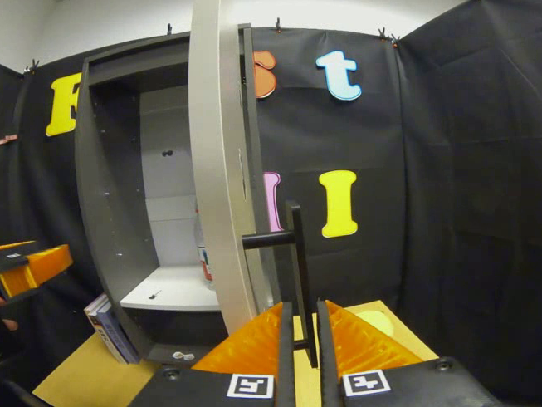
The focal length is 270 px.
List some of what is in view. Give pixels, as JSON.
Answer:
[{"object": "black door handle", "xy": [300, 266]}, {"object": "cabinet", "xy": [112, 193]}]

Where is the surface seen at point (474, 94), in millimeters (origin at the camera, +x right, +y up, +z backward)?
(687, 411, -630)

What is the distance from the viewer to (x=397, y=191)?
1178 millimetres

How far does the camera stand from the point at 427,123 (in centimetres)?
94.2

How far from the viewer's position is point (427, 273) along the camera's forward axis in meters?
1.07

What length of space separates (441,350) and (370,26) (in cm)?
196.9

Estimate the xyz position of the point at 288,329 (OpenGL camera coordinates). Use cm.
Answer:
(0.6, -6.4, -10.6)

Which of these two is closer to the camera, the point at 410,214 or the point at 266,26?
the point at 266,26

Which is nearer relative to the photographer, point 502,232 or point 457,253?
point 502,232

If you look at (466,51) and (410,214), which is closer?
(466,51)

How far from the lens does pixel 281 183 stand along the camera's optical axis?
108.7 cm

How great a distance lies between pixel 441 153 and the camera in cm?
88.9

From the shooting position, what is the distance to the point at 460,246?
84.0 cm

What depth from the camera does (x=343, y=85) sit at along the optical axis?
105.7cm

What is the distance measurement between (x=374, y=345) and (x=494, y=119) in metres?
0.90

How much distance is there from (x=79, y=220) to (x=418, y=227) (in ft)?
4.60

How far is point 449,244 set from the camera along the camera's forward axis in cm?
90.5

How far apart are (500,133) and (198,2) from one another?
2.947ft
